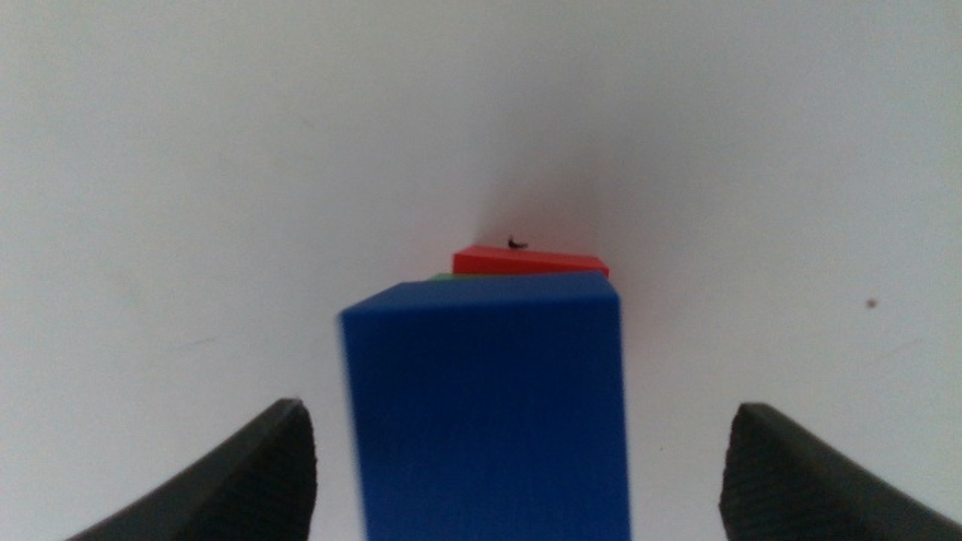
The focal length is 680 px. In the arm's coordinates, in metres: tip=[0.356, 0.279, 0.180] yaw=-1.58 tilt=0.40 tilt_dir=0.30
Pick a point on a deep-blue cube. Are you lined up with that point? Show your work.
Deep-blue cube: at (486, 355)
Spot straight below the gripper: (521, 431)
Gap right in the image ~ -0.007 m
Gap up in the image ~ 0.016 m
Image right, in the arm's axes = (cos(yaw), sin(yaw)) = (cos(-1.58), sin(-1.58)) = (-0.009, -1.000)
Image up, in the arm's axes = (-sin(yaw), cos(yaw)) = (1.000, -0.009)
Move = gap right * image right + gap up * image up = -0.007 * (-0.009, -1.000) + 0.016 * (1.000, -0.009) = (0.016, 0.007) m
Goal = tip + move = (0.356, 0.279) + (0.016, 0.007) = (0.372, 0.286) m
Distance to move = sqrt(0.016**2 + 0.007**2) = 0.017 m
Lined up (within 0.02 m)? 0.017 < 0.02, so yes
